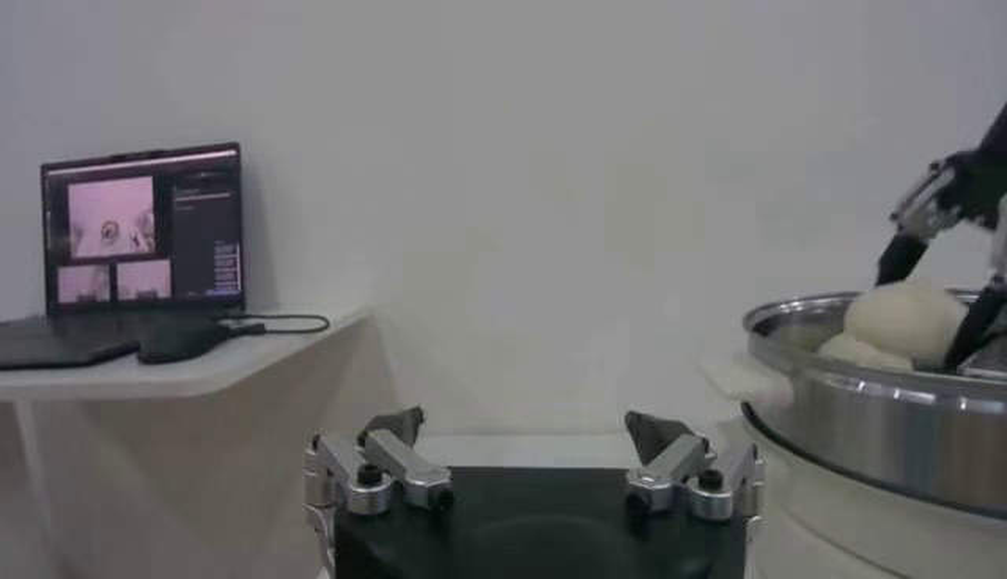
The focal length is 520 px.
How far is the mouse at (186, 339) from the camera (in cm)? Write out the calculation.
Physical size ≈ 10.2 cm
Opposite edges: (140, 346), (235, 333)
Size in pixels = √((235 - 140)² + (346 - 333)²) = 96 px
Distance from the camera = focal length × physical size / size in pixels = 520 × 10.2 / 96 = 55.2 cm
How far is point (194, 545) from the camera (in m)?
0.92
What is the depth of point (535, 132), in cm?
72.2
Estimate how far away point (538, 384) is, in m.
0.76
